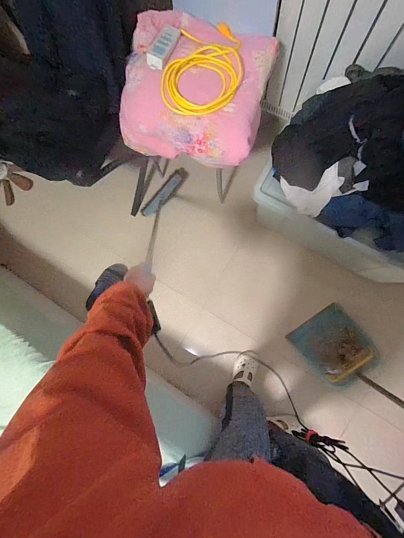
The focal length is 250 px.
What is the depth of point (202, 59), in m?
0.72
